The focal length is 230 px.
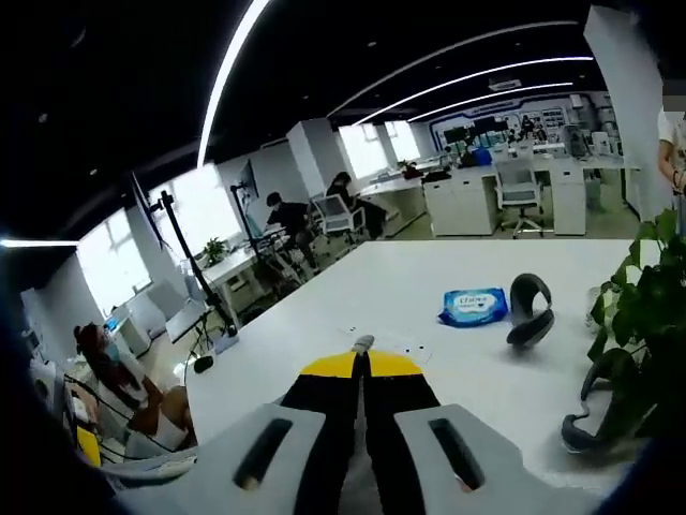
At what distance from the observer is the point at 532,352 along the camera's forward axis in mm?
322

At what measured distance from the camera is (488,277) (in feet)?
2.02

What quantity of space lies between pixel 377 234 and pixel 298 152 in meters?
2.59

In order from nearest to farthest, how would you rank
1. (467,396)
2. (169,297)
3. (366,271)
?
(467,396), (366,271), (169,297)

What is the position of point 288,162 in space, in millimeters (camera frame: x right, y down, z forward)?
(-1499, -1963, 4684)

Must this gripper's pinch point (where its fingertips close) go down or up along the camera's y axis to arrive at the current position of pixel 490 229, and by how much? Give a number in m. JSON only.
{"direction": "up", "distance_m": 0.299}

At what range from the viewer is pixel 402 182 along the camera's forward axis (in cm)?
348.4

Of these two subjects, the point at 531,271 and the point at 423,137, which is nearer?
the point at 531,271

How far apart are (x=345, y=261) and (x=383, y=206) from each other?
8.220 ft

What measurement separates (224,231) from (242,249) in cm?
155.0

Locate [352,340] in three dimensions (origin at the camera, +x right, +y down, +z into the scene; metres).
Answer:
(-0.009, 0.253, 0.594)

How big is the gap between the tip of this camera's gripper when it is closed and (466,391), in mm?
351

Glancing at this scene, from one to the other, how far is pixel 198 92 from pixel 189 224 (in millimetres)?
2589

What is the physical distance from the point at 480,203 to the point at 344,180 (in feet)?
6.01

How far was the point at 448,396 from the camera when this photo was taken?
1.095ft

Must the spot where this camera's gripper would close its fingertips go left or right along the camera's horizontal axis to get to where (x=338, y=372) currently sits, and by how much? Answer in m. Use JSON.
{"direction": "left", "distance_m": 0.018}

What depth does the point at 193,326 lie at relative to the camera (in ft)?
2.53

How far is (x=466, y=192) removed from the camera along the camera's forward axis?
2.31 m

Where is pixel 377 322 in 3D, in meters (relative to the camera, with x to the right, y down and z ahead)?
(0.065, 0.210, 0.631)

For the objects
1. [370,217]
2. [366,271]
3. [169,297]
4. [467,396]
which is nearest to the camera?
[467,396]

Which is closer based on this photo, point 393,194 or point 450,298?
point 450,298

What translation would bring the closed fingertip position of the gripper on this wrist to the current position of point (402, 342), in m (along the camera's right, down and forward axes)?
(0.105, 0.175, 0.393)

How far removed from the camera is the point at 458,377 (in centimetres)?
36.5

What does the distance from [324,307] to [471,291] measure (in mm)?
513

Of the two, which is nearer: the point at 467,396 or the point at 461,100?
the point at 467,396

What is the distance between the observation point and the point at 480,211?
2.30 m

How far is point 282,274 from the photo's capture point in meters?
2.59
